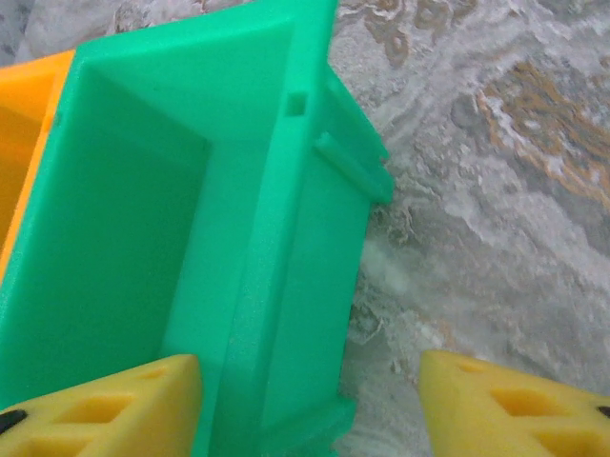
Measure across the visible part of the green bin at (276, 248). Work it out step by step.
Real span ~ 13.0 cm
Opposite edges: (18, 228), (365, 228)
Span in pixels = 365 - 18 = 347 px
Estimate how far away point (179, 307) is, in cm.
19.3
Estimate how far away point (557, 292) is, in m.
0.123
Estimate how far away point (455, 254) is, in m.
0.141
